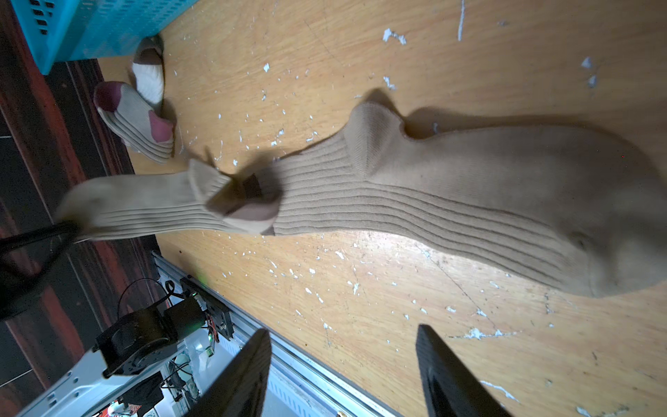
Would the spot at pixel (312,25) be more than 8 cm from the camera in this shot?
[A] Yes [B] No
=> [A] Yes
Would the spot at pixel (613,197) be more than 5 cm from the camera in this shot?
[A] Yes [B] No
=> [A] Yes
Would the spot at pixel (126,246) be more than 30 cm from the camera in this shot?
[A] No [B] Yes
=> [B] Yes
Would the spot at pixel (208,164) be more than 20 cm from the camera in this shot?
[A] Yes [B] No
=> [A] Yes
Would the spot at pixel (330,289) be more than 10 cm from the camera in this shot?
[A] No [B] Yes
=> [B] Yes
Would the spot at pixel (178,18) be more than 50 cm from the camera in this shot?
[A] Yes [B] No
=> [B] No
